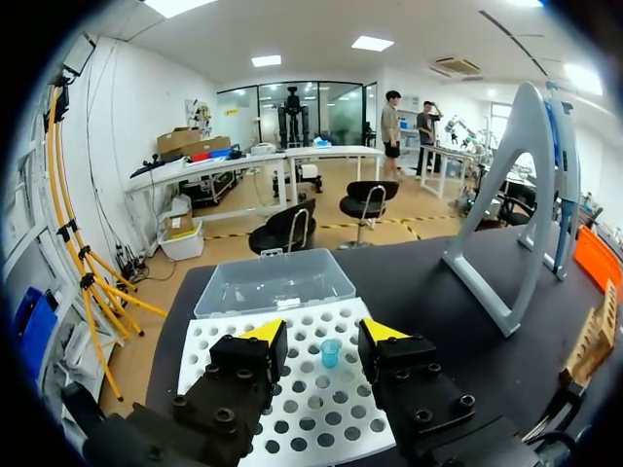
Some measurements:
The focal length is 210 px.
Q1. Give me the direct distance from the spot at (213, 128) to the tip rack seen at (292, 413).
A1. 551.3 cm

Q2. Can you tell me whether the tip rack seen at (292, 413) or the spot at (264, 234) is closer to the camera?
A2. The tip rack seen at (292, 413)

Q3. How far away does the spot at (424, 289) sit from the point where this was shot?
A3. 23.5 cm

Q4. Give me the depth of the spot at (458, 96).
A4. 349.8 cm

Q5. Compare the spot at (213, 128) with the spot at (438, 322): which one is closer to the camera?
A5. The spot at (438, 322)

